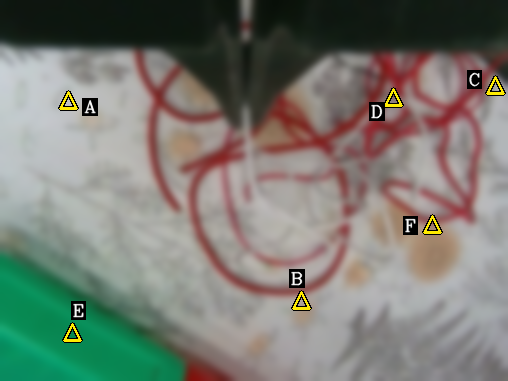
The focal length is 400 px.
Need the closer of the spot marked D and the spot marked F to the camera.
The spot marked D.

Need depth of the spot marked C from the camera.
Approximately 25.0 cm.

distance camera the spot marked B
Approximately 25.3 cm.

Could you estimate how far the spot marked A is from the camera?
Approximately 19.1 cm.

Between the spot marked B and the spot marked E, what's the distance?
Approximately 13.4 cm.

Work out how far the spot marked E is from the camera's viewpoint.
Approximately 18.2 cm.

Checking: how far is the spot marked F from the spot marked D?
Approximately 9.2 cm.

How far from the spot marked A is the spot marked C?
Approximately 25.4 cm.

